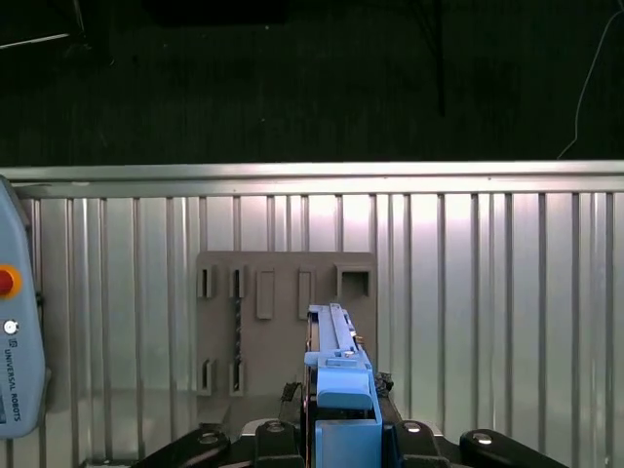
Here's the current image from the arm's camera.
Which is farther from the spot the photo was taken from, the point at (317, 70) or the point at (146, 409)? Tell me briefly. The point at (317, 70) is deeper.
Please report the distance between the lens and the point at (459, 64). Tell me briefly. It's 1.26 m away.
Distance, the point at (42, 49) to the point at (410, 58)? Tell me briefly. Roughly 1.22 m in a straight line.
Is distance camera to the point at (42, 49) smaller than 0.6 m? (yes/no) no
